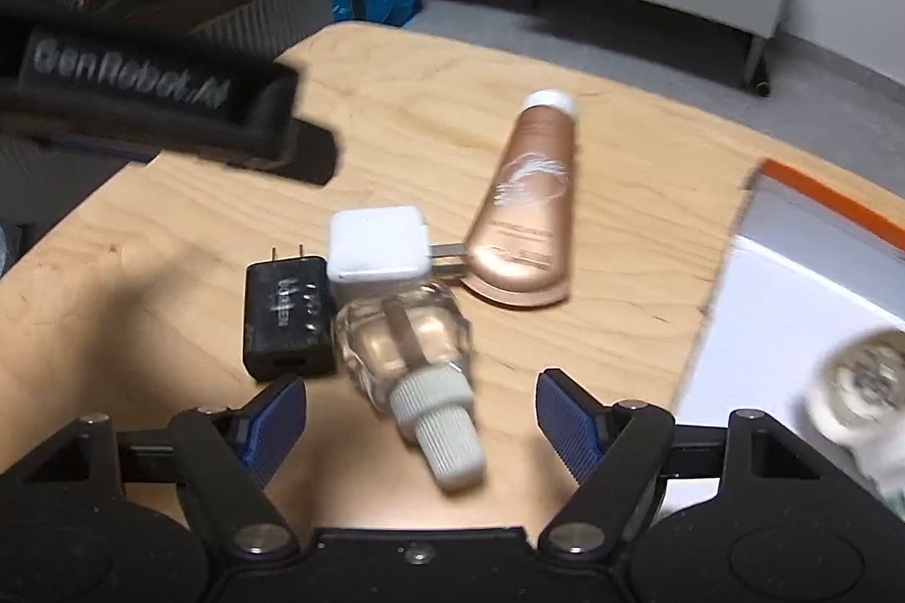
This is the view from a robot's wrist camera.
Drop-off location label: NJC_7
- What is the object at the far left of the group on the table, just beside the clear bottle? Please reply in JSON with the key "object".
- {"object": "black plug-in charger"}
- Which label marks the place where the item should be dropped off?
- NJC_7
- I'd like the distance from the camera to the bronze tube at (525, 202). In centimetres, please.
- approximately 23.8 cm
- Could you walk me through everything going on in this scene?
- A black two-fingered gripper with blue pads reaches over a light wooden table holding a black plug-in charger, a white block-shaped plug adapter, a clear bottle with a ribbed whitish cap and a shiny bronze tube. To the right is a white tray or box with an orange edge, with a blurry white object in it. A grey floor is visible beyond the table.
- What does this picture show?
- A robotic gripper is poised over a wooden table with a few small household items on it, beside a white container with an orange edge.
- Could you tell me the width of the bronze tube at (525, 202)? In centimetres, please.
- approximately 4.2 cm
